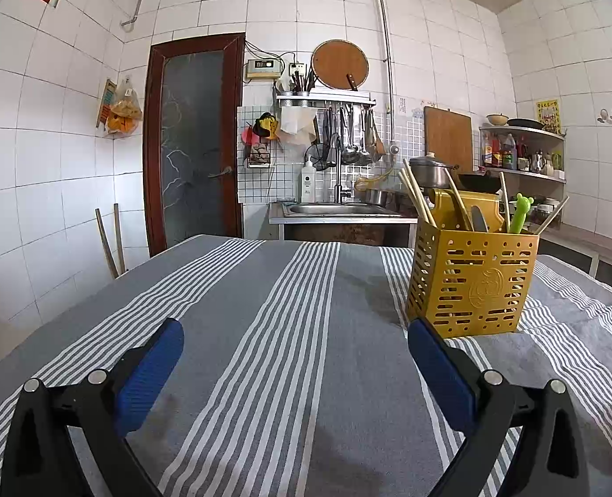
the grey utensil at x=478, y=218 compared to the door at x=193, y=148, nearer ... grey utensil
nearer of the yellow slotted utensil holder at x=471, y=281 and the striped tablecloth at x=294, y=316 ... yellow slotted utensil holder
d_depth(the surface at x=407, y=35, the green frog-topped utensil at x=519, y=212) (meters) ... 1.17
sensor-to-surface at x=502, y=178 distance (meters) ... 0.32
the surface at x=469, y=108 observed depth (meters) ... 1.60
